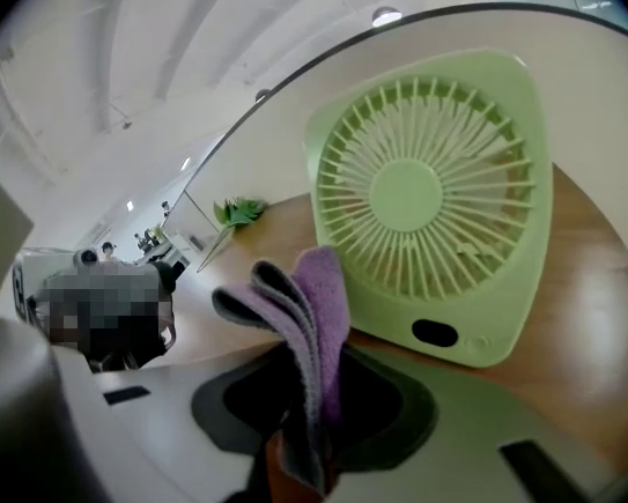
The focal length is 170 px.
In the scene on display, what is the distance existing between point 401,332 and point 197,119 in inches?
214.57

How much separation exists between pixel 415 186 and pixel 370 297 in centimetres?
7.1

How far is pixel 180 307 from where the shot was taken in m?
0.365

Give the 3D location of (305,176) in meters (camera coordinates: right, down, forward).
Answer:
(-0.022, -0.198, 0.439)

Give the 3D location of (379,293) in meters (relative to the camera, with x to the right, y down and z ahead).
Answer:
(0.040, 0.025, 0.100)

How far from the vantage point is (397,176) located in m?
0.074

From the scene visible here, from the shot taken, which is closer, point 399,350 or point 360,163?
point 360,163

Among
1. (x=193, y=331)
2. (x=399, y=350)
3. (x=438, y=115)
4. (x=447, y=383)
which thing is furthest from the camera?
(x=193, y=331)

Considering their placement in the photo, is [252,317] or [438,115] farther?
[252,317]

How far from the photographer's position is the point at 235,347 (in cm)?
18.4

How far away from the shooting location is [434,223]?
6.8 cm

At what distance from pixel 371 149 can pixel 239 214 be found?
1.756ft

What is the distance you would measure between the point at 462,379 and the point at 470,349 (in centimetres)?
2.4

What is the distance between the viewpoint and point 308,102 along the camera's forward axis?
0.298 m

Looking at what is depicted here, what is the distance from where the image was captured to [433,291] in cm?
7.6

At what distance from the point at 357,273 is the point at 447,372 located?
8.8 cm

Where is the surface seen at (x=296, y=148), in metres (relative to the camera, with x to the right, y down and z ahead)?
(-0.043, -0.251, 0.390)

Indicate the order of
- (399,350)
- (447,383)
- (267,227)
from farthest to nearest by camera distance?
1. (267,227)
2. (399,350)
3. (447,383)

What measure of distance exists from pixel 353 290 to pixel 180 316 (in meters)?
0.407

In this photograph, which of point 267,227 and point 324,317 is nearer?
point 324,317

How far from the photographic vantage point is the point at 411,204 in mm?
73

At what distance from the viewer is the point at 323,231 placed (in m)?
0.122

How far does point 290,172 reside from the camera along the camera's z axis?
451mm
